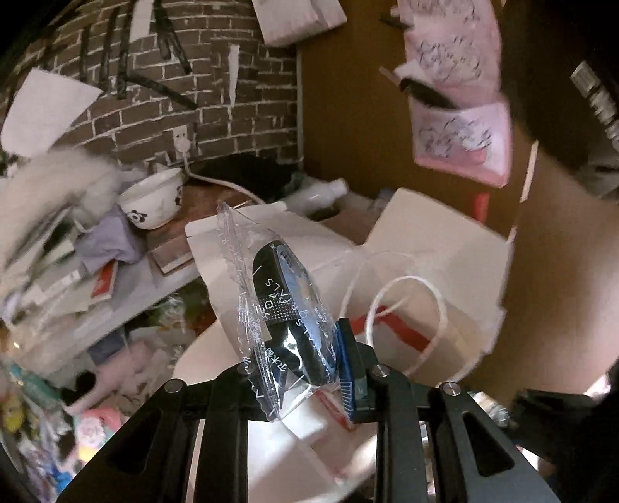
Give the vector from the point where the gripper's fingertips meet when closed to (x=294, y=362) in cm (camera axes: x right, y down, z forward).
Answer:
(-0.5, 0.0, -5.1)

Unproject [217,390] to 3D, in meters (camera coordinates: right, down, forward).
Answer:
(-0.029, 0.041, 0.065)

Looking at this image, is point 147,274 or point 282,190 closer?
point 147,274

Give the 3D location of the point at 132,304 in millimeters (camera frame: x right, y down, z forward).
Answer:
(-234, 53, 249)

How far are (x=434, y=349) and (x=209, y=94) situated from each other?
689mm

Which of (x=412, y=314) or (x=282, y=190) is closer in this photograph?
(x=412, y=314)

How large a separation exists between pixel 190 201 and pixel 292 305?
34.8 centimetres

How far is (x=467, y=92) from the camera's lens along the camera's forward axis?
228 mm

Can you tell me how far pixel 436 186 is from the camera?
39.3cm

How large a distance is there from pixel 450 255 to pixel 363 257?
86mm

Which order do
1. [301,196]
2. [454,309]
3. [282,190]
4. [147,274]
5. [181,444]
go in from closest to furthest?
[181,444] → [454,309] → [147,274] → [301,196] → [282,190]

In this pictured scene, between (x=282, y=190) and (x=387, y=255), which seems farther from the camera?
(x=282, y=190)

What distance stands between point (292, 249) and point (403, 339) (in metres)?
0.143

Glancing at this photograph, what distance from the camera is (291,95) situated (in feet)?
1.964

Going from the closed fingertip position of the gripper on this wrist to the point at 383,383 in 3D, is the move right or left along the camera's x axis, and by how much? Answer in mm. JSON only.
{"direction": "right", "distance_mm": 25}

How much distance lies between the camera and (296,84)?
587 mm

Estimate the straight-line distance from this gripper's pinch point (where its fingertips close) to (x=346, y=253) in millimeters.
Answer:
110

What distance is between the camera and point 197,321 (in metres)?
0.326

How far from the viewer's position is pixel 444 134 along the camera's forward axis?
289 millimetres

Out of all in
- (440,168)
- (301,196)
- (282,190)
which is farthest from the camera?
(282,190)

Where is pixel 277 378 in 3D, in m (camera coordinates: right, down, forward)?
(-0.011, 0.040, 0.076)

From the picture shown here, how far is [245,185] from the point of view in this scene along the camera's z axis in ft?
1.301

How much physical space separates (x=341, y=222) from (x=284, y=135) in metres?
0.465

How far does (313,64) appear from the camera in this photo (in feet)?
1.559

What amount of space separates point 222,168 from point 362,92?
347 mm

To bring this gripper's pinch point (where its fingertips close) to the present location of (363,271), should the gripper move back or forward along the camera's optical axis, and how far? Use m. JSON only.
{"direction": "forward", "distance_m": 0.108}

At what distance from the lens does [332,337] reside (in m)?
0.097
